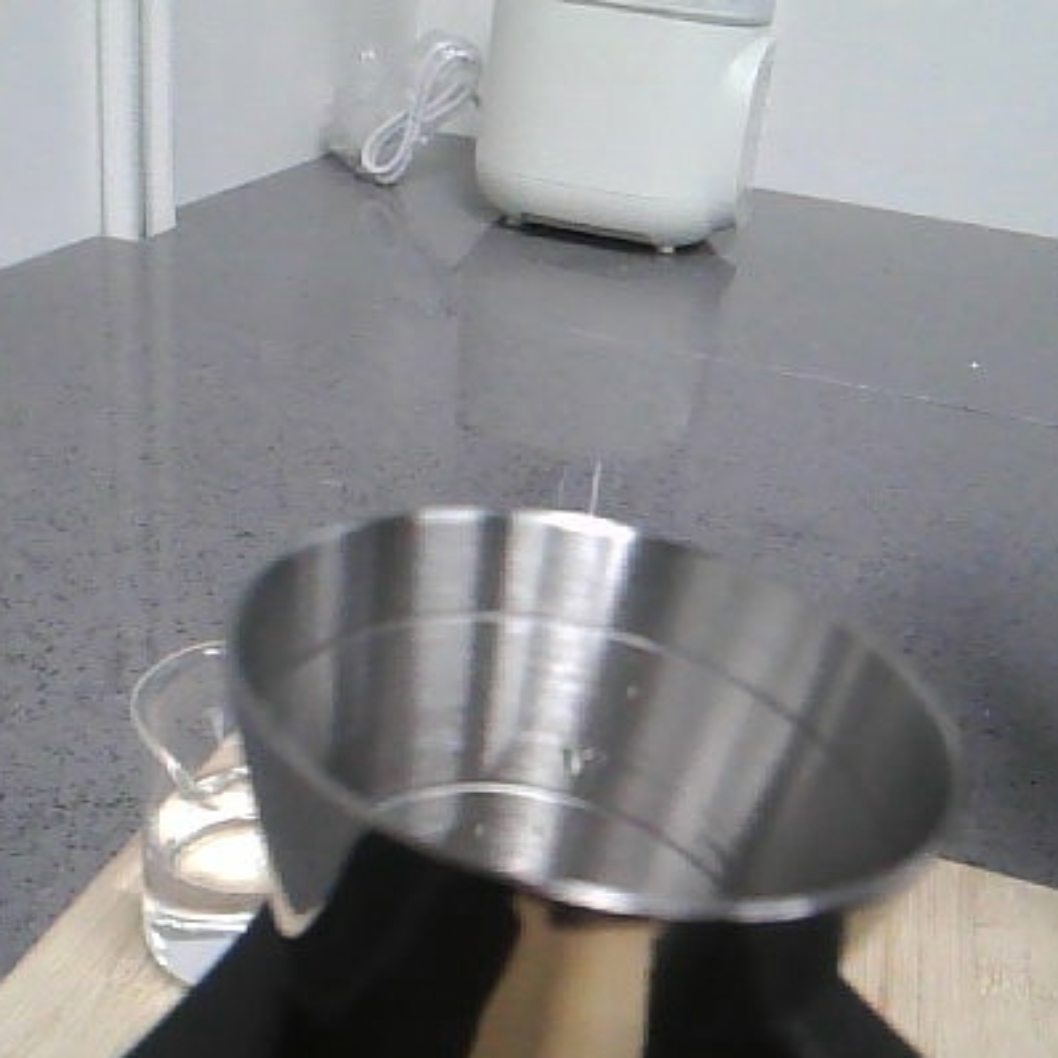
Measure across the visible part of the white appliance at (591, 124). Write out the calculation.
Actual size ≈ 20.4 cm
Endpoints: (482, 124), (758, 124)
Size in the image = 758 − 482 = 276 px
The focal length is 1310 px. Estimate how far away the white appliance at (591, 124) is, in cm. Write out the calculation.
Depth = focal length × actual size ÷ size in the image = 1310 × 20.4 ÷ 276 = 96.8 cm
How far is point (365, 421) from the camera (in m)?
0.620
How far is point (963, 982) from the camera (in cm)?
30.4
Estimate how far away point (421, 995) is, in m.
0.071
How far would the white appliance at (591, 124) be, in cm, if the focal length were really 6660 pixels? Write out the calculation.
Depth = focal length × actual size ÷ size in the image = 6660 × 20.4 ÷ 276 = 492.3 cm
